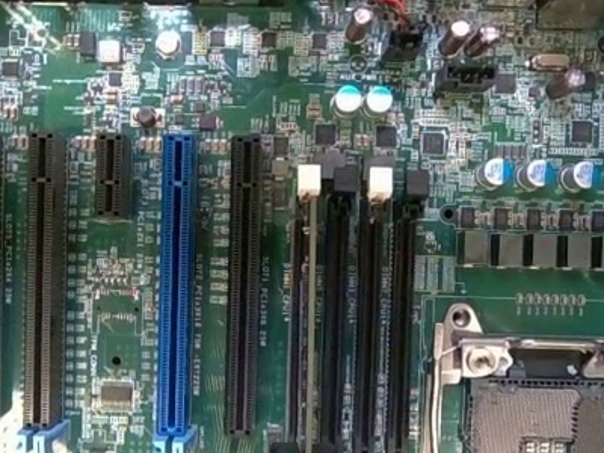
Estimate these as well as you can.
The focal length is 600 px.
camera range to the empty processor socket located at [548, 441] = 0.18m.
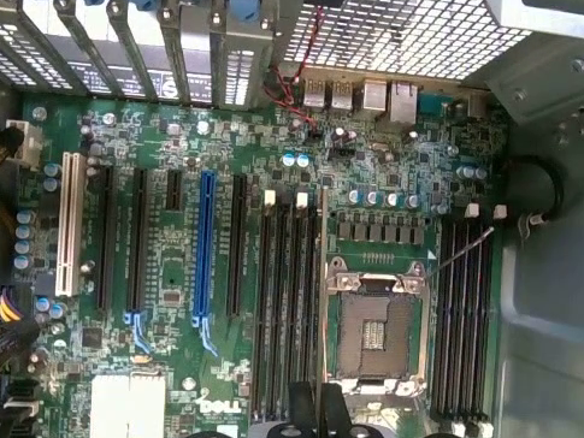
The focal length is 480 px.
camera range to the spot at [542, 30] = 0.20m.
